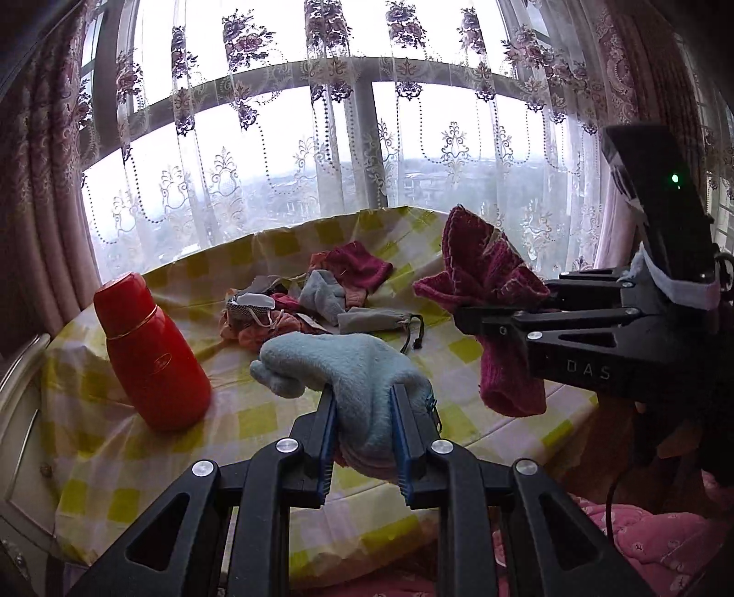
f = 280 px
Between the worktop at 257,413 and the grey drawstring pouch at 375,319, the one lying at greater depth is the grey drawstring pouch.
From the look of it, the face mask at 253,301 is four hundred eighty-four millimetres from the camera.
Relative to the camera, the red flask at 151,354 sits at a depth of two hundred ninety-two millimetres.
The pale blue fleece pouch at 353,368 appears at a camera distance of one hundred twenty millimetres.
Between point 386,447 and point 384,188, the nearer to the camera turns out to be point 386,447.
